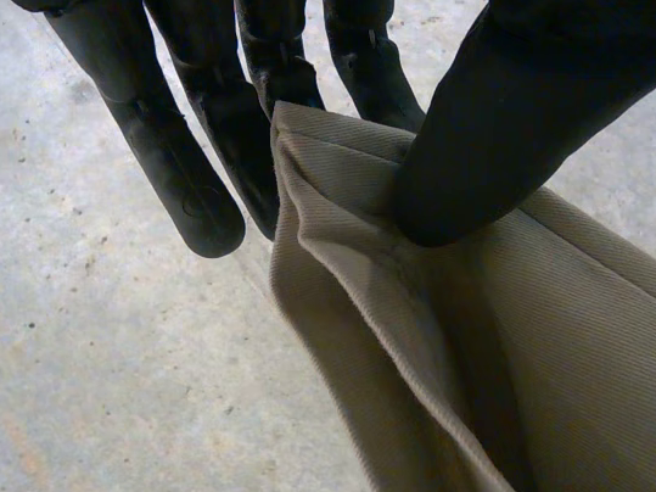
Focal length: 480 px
Which object, point (x=20, y=467) or point (x=26, y=274), has more distance to the camera? Tell me briefly.
The more distant is point (x=26, y=274).
Which of point (x=67, y=306) or point (x=63, y=63) is the shorter distance from the camera? Tell me briefly.
The closer one is point (x=67, y=306).
Not the pixel distance, the real one: how far is point (x=191, y=262) from point (x=63, y=63)? Tell me briefly.
Roughly 43 cm.
How far is point (x=20, y=467) located from point (x=26, y=274)? Tell me briefly.
Just about 25 cm.
In this photo, does point (x=82, y=431) lie less than 30 cm from the point the shot was taken from? (Y/N)
N.
